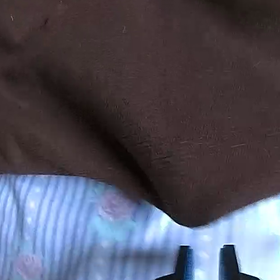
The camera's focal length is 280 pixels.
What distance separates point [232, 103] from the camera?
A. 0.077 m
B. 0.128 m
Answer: B
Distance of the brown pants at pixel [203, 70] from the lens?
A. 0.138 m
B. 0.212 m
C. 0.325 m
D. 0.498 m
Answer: A
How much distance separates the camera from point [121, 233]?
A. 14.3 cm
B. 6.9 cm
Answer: A
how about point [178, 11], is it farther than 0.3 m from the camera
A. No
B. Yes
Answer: A
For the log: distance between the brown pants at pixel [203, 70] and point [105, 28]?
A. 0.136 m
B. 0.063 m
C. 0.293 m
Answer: B
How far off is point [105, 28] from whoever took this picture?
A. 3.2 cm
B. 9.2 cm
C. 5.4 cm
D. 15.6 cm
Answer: D
